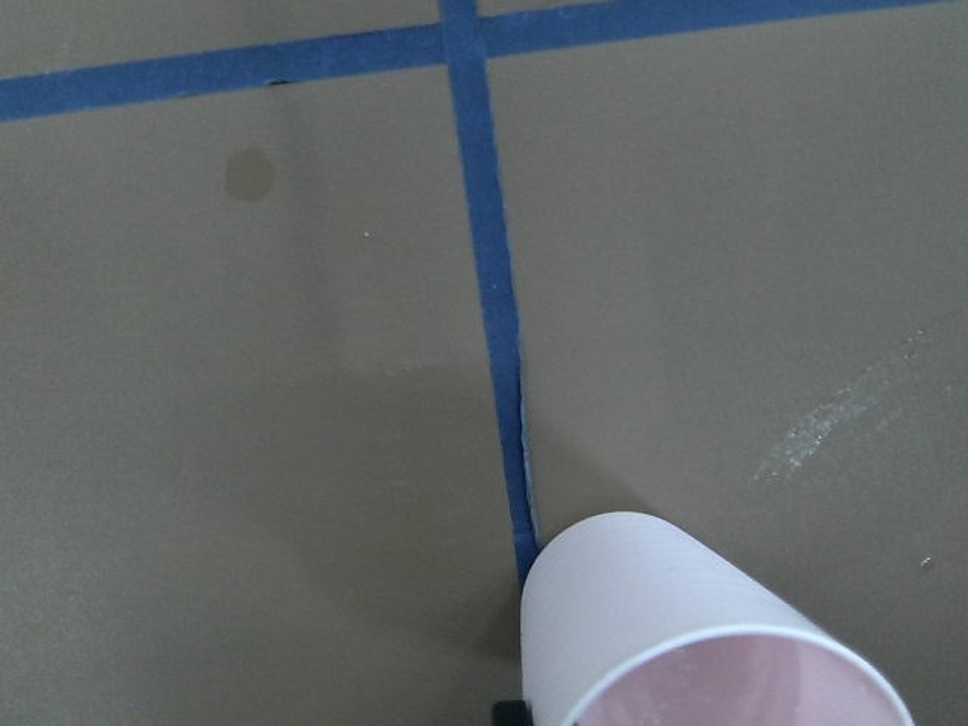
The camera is 19.1 cm above the table.
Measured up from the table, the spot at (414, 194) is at 0.0 cm.
